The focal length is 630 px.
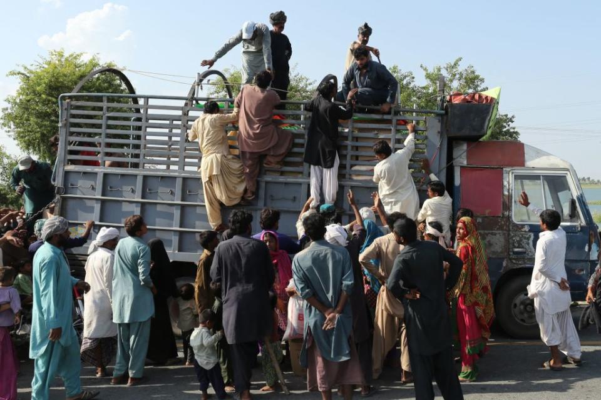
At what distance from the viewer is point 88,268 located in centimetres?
619

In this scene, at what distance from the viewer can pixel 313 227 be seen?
473 cm

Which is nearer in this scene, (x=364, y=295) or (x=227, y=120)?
(x=364, y=295)

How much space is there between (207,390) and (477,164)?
4.05 meters

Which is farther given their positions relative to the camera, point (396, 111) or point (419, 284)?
point (396, 111)

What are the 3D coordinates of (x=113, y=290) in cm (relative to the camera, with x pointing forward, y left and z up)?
(596, 178, -86)

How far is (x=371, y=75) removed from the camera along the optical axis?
7.53 m

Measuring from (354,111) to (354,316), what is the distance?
308 cm

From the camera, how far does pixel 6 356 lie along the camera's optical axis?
17.4ft

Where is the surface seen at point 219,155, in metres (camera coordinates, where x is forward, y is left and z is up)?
(7.17, 0.92, 0.51)

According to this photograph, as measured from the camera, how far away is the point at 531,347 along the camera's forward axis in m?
7.03

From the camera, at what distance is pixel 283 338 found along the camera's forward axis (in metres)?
5.75

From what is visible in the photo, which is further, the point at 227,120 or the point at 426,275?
the point at 227,120

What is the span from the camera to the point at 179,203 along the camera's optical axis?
738cm

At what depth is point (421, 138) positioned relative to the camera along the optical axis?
23.8 feet

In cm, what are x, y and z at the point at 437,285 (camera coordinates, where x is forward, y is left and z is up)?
(454, -99, -62)

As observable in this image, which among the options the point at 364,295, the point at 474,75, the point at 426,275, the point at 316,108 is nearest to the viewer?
the point at 426,275

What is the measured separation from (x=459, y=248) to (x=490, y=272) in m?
1.60

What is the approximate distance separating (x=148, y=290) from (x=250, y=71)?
12.0ft

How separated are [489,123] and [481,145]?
322mm

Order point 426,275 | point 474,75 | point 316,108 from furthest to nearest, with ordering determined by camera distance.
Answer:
point 474,75, point 316,108, point 426,275

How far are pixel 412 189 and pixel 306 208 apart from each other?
3.91 ft

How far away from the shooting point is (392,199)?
6.88 meters
